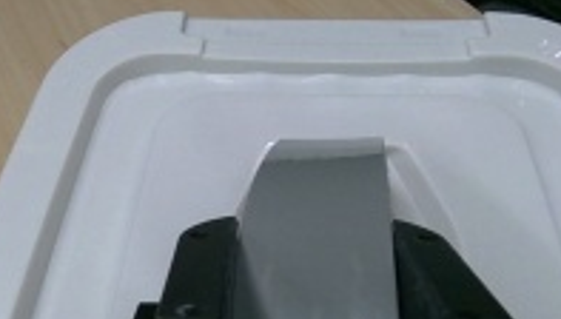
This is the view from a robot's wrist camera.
how far is it the spot at pixel <1, 38> to the spot at pixel <357, 1>
Use centimeters.
23.9 cm
Along the viewing direction, how far away is the spot at pixel <1, 155> in centimeters?
33.1 cm
Could you tell me how far apart the spot at pixel <1, 84> and the spot at pixel <434, 18> really are in centimeters?
28.3 cm
How far away does the spot at pixel <1, 38> sit from the point where this was shot in centimeters?
40.0 cm
